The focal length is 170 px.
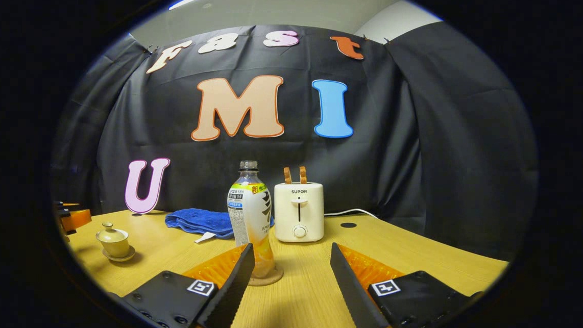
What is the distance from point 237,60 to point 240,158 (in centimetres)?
46.2

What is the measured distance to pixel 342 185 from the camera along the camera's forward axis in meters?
0.549

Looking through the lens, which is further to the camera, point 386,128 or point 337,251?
point 386,128

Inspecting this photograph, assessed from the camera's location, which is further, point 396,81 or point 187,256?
point 396,81

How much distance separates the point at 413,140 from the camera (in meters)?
0.521

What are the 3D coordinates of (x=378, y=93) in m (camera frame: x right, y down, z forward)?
(0.348, -0.336, 0.546)

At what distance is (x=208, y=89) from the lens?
49.5 cm

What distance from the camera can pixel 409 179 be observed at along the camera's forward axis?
20.63 inches

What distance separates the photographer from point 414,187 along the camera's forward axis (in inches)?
20.24

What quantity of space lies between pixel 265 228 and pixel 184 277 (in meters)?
0.143

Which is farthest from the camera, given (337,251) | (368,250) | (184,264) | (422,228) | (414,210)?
(414,210)

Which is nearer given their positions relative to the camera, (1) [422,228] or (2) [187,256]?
(2) [187,256]

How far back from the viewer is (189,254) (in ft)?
0.778

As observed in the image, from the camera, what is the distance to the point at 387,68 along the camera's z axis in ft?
1.758

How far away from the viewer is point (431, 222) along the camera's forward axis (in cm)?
41.9

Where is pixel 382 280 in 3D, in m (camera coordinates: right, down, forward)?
(0.057, 0.081, 0.066)

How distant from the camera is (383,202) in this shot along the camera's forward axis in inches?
21.46

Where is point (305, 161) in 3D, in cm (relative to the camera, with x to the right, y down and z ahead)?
(4.6, -0.8, 55.4)

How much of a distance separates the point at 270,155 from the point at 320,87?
336mm

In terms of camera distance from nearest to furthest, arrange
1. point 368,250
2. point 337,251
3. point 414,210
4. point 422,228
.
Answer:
point 337,251 → point 368,250 → point 422,228 → point 414,210

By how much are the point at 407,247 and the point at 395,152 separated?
1.358 feet

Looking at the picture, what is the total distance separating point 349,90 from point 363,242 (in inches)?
23.08

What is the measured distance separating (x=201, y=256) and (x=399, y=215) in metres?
0.685
